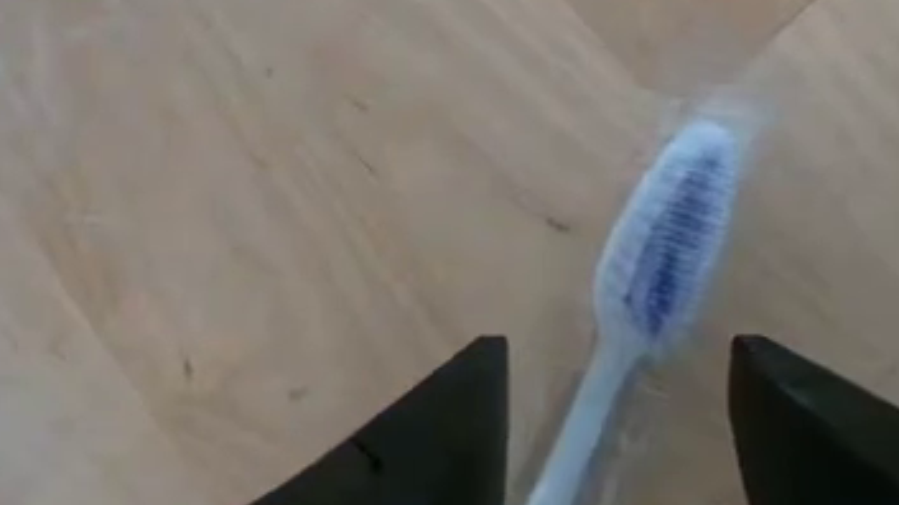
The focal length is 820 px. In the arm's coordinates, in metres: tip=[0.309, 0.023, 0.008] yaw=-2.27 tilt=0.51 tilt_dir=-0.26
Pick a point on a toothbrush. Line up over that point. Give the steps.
Toothbrush: at (663, 251)
Going straight down, the gripper lands at: (628, 361)
Gap right in the picture ≈ 0.006 m
Gap up in the picture ≈ 0.015 m
Picture right, in the arm's axes = (cos(yaw), sin(yaw)) = (cos(-2.27), sin(-2.27)) = (-0.644, -0.765)
Picture up, in the arm's axes = (-sin(yaw), cos(yaw)) = (0.765, -0.644)
Move = gap right · picture right + gap up · picture up = 0.006 · (-0.644, -0.765) + 0.015 · (0.765, -0.644) = (0.008, -0.014) m
Target = tip + move = (0.309, 0.023) + (0.008, -0.014) = (0.317, 0.009) m
Length of the move = √(0.008² + (-0.014)²) = 0.016 m
Lined up to begin with (within 0.02 m)? 0.016 < 0.02, so yes
